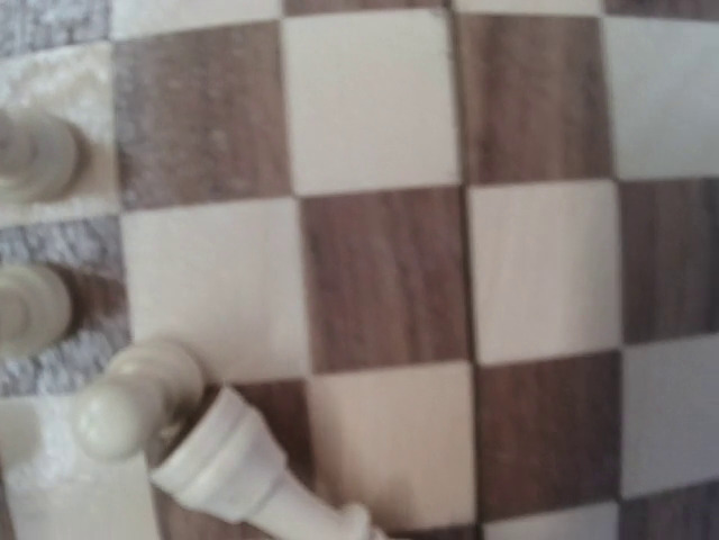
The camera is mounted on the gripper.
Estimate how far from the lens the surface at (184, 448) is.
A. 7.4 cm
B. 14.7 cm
A
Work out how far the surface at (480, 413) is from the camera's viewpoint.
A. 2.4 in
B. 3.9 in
B
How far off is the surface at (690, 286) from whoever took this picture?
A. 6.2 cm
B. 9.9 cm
B
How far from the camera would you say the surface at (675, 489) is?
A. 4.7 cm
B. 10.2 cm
B
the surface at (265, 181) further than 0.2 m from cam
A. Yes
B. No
B
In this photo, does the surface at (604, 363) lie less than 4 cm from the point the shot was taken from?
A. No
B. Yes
A
